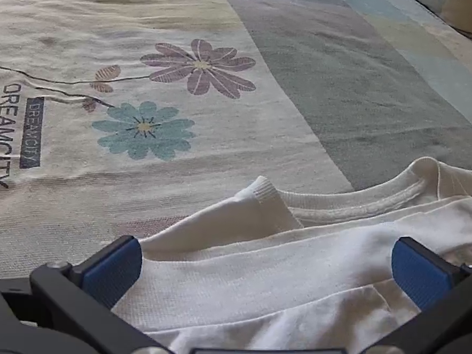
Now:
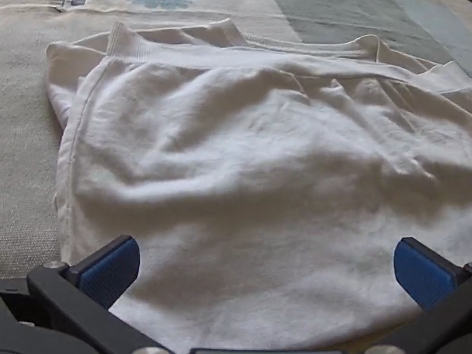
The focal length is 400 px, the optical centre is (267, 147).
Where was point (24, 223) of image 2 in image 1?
out of view
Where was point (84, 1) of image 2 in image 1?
[39, 156]
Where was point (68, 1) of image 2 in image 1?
[15, 161]
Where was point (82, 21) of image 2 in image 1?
[42, 208]
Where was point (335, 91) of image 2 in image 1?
hidden
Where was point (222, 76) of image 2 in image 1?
[297, 337]
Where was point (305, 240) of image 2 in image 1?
out of view
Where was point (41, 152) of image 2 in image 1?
out of view
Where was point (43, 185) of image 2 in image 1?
out of view
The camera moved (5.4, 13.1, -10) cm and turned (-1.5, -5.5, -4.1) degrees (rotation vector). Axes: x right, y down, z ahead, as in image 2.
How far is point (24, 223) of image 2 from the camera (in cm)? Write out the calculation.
Same point in image 1: out of view, so can't triangulate
Depth by eye ≈ 16.9 cm
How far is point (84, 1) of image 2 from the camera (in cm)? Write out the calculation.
Same point in image 1: (39, 156)
Lens distortion: too large to triangulate
Depth by eye ≈ 33.6 cm
